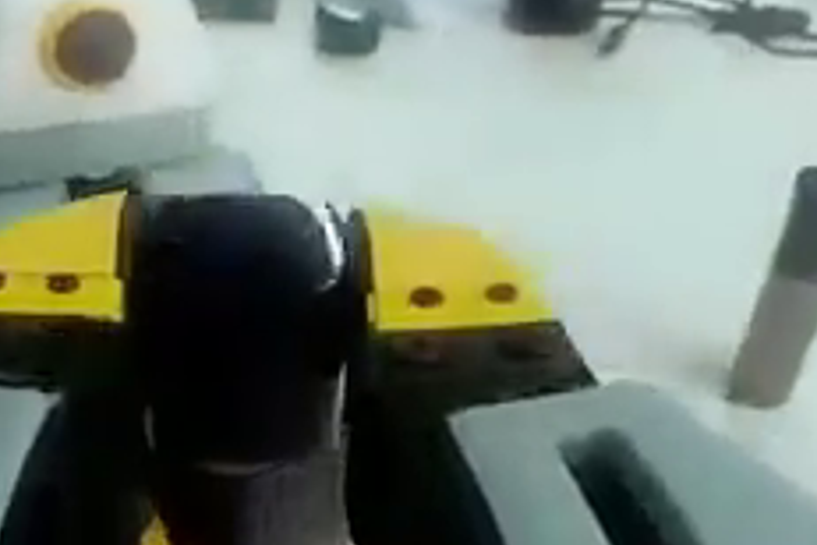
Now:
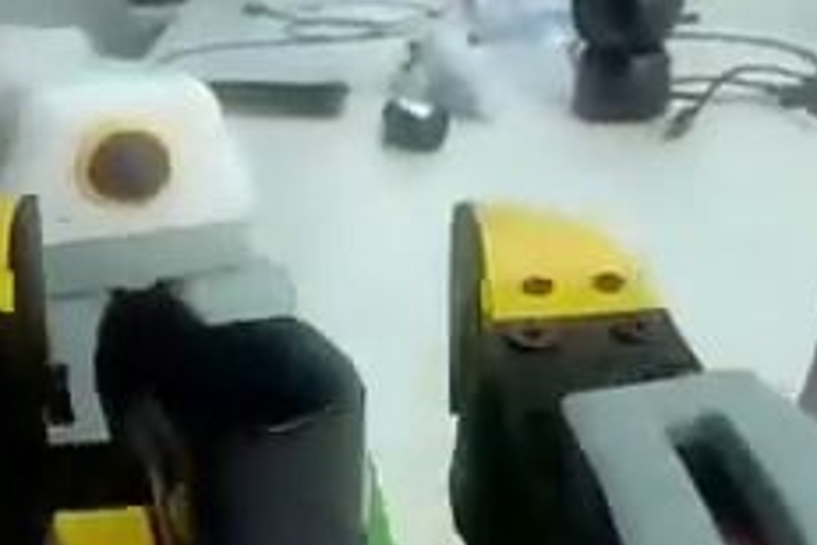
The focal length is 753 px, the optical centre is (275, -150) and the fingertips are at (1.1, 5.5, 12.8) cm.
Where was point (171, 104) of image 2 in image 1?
out of view
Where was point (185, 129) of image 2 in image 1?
[152, 8]
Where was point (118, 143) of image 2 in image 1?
[84, 22]
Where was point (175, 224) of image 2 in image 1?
[137, 110]
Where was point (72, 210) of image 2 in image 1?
[36, 95]
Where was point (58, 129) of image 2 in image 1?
[22, 8]
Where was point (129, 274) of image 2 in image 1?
[88, 162]
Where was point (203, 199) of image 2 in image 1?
[167, 84]
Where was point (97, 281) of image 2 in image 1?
[55, 170]
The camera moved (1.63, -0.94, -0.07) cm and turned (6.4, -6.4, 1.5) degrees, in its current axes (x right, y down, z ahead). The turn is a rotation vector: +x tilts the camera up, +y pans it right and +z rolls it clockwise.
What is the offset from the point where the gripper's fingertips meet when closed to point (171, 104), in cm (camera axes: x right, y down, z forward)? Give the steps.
In image 1: out of view, so can't triangulate
Depth ≈ 20.3 cm
Right of the camera ≈ -2.9 cm
Down from the camera ≈ 7.2 cm
Offset = (right, down, depth) - fingertips = (-2.9, 7.2, 20.3) - (1.1, 5.5, 12.8) = (-4.0, 1.7, 7.5) cm
Is that point where the fingertips would close? no
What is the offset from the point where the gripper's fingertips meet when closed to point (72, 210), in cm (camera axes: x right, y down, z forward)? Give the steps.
In image 1: (36, 95)
Lens distortion: too large to triangulate
Depth ≈ 18.1 cm
Right of the camera ≈ -5.5 cm
Down from the camera ≈ 9.7 cm
Offset = (right, down, depth) - fingertips = (-5.5, 9.7, 18.1) - (1.1, 5.5, 12.8) = (-6.6, 4.2, 5.3) cm
Is that point where the fingertips would close? no
